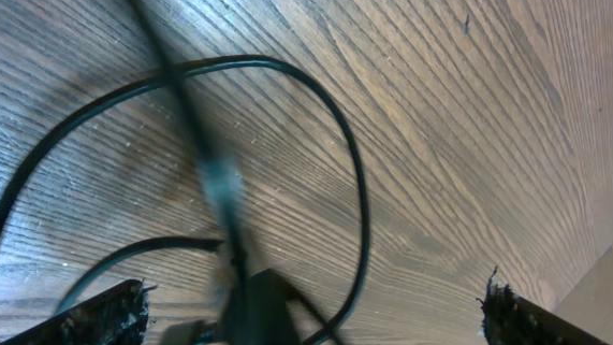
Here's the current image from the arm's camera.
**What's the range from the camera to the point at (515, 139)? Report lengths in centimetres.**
30.2 centimetres

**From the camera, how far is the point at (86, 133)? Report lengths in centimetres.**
14.0 centimetres

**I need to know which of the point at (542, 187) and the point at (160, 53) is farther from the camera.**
the point at (542, 187)

